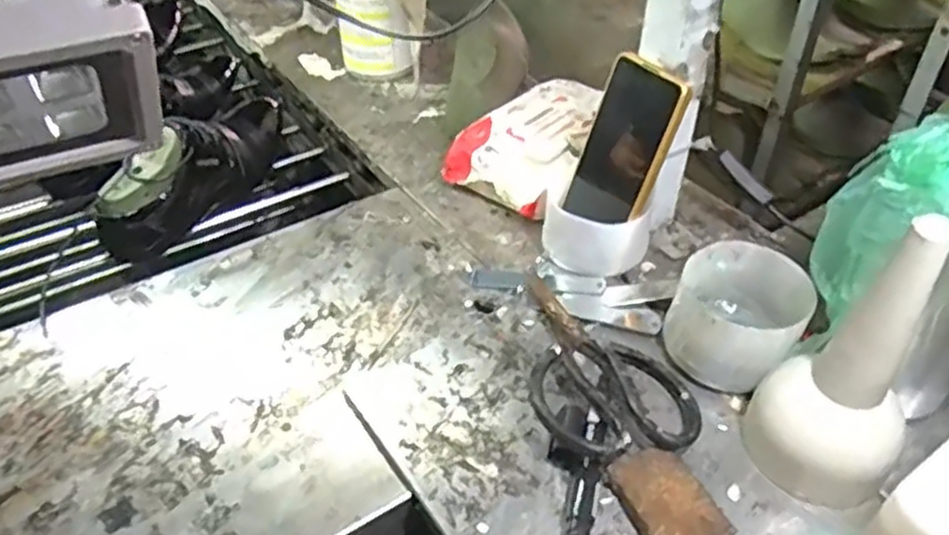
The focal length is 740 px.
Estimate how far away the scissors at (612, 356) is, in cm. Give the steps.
Opposite edges: (526, 289), (700, 417)
Real size parallel to the image plane ≈ 14.8 cm
Apparent size = √((700 − 526)² + (417 − 289)²) = 216 px
Distance = focal length × real size ÷ apparent size = 740 × 14.8 ÷ 216 = 50.7 cm
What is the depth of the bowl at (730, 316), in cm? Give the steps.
Opposite edges: (771, 248), (702, 385)
Real size parallel to the image plane ≈ 10.8 cm
Apparent size = √((771 − 702)² + (385 − 248)²) = 153 px
Distance = focal length × real size ÷ apparent size = 740 × 10.8 ÷ 153 = 52.2 cm
